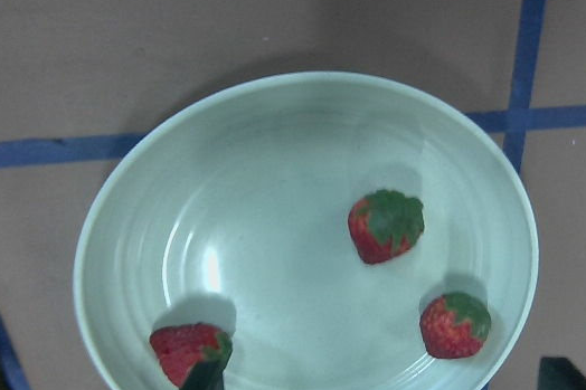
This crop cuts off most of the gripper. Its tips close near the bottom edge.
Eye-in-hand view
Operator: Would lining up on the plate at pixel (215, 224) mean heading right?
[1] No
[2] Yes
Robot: 1
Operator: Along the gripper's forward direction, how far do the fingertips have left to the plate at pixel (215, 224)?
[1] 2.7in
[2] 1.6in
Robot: 1
